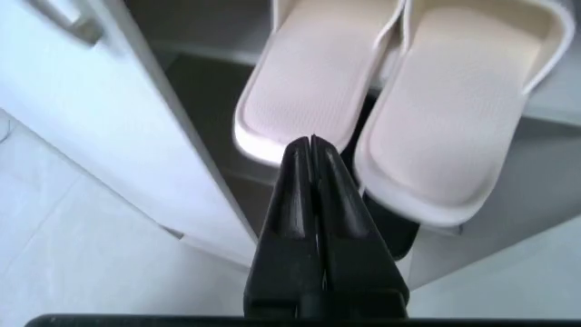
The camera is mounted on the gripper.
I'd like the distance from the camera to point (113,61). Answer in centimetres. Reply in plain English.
Point (113,61) appears at a camera distance of 27.8 cm.
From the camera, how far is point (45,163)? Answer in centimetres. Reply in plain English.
Along the camera's viewing axis, point (45,163) is 98.5 cm out.
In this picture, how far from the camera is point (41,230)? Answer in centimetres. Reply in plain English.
The camera is separated from point (41,230) by 84.4 cm.
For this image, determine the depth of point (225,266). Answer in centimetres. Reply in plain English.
Point (225,266) has a depth from the camera of 71.8 cm.
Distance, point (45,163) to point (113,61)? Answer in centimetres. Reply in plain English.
The vector from point (45,163) to point (113,61) has a length of 96.3 cm.
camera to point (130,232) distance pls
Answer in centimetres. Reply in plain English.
In this image, the depth of point (130,232) is roughly 80.6 cm.
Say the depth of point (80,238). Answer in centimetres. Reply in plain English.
From the viewpoint of this photo, point (80,238) is 81.4 cm away.
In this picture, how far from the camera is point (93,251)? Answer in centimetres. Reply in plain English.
Point (93,251) is at a depth of 78.9 cm.
